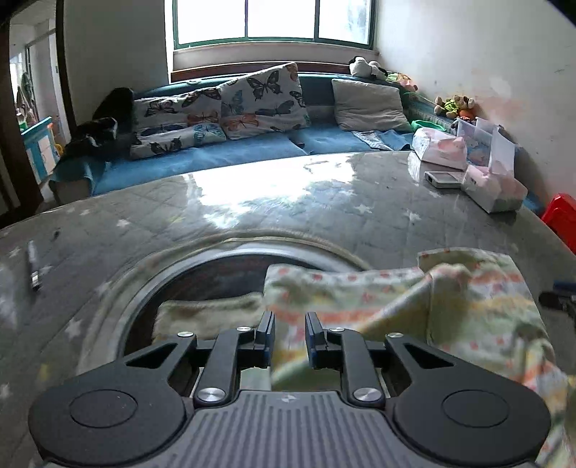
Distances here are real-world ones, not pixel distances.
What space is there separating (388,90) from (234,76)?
118.5cm

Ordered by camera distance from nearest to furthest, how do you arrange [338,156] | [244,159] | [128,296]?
1. [128,296]
2. [338,156]
3. [244,159]

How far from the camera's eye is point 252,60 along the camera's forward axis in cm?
198.1

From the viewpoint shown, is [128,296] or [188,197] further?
[188,197]

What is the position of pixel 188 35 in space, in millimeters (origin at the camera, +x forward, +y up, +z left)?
(1747, 2037, 954)

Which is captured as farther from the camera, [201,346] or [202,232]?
[202,232]

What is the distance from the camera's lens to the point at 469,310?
0.722 ft

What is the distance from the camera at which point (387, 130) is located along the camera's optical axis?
1.720 metres

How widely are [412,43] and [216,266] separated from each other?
275.4 centimetres

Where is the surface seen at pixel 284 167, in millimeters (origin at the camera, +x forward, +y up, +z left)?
(449, 148, 10)

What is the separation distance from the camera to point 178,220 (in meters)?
0.333

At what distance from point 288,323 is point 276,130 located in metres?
1.615

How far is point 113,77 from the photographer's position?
124.9 centimetres

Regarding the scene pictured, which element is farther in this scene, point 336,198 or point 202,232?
point 336,198

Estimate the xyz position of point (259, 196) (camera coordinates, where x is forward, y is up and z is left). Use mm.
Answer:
(379, 82, 45)

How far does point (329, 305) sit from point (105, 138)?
1.383 meters

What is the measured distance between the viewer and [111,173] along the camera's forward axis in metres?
1.185

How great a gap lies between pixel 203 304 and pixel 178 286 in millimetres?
39

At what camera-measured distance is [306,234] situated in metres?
0.314

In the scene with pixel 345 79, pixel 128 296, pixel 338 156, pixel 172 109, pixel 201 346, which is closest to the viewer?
pixel 201 346

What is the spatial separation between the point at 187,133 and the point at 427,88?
6.672 ft

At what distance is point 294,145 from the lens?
55.92 inches

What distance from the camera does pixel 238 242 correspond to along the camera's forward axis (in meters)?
0.303
